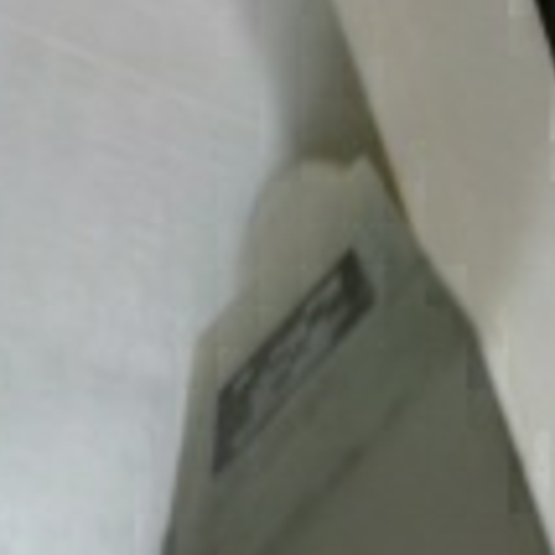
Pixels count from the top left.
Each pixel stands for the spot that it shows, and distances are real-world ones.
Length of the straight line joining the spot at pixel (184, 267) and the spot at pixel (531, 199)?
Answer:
64 mm
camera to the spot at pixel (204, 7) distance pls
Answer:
150 mm
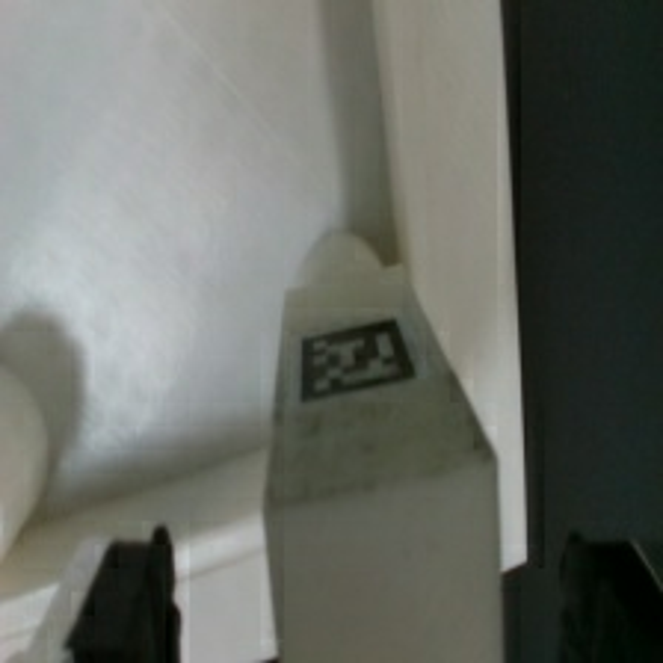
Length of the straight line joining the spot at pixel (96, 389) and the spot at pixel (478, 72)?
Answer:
123 mm
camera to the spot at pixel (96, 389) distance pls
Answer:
147 mm
